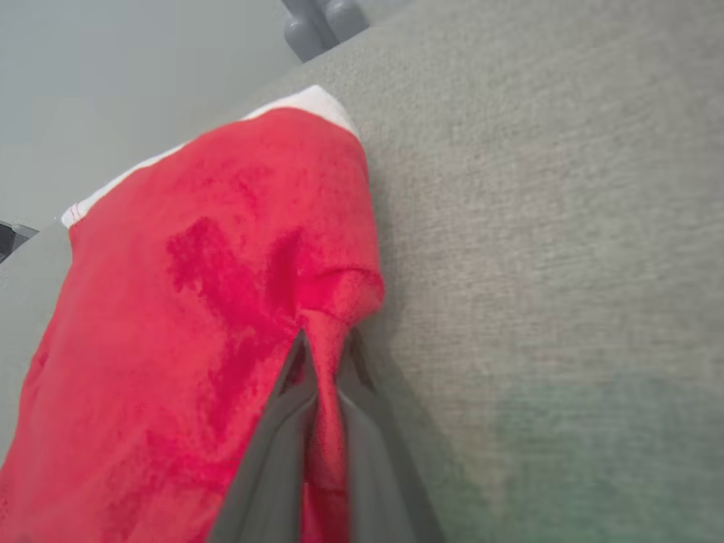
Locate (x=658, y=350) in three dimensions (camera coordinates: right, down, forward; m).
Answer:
(0.064, 0.017, 0.085)

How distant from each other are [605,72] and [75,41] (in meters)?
0.668

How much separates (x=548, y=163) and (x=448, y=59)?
7.2cm

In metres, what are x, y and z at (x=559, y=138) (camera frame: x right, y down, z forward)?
(0.058, -0.039, 0.119)

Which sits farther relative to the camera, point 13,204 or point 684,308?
point 13,204

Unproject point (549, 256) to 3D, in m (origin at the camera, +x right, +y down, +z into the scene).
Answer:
(0.049, -0.004, 0.105)

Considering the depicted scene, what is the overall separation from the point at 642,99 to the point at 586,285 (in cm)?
5.8

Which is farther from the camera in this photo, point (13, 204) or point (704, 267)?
point (13, 204)

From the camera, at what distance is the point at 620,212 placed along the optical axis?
0.102 metres

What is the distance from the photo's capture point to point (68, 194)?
0.830m

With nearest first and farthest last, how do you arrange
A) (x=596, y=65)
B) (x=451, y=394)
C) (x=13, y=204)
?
(x=451, y=394)
(x=596, y=65)
(x=13, y=204)

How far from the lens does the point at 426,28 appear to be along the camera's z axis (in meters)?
0.175

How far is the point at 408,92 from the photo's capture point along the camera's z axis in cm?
16.4

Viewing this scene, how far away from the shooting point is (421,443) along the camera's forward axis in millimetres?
98

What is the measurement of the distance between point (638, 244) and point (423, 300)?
54 millimetres

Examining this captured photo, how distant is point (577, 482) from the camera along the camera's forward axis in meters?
0.081

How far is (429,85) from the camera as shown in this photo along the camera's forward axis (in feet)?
0.520

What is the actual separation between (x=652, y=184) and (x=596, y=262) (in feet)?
0.080

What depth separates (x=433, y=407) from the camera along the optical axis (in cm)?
10.1

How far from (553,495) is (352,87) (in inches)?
7.09

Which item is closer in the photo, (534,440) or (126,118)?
(534,440)

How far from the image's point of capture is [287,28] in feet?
1.638

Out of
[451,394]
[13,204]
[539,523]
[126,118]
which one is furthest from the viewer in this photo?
[13,204]
